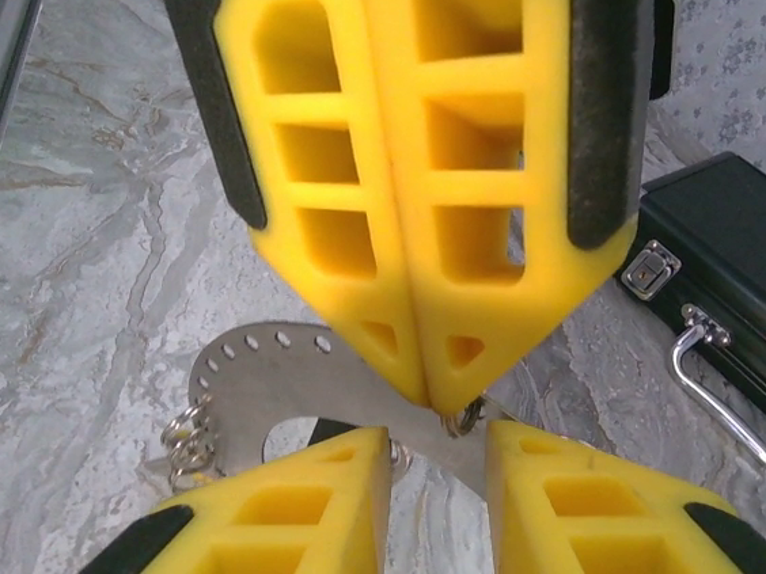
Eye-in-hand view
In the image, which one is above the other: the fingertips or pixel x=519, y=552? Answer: the fingertips
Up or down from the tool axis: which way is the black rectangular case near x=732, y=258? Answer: down
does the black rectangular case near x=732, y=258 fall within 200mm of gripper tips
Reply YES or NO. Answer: NO
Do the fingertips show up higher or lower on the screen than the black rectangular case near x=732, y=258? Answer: lower
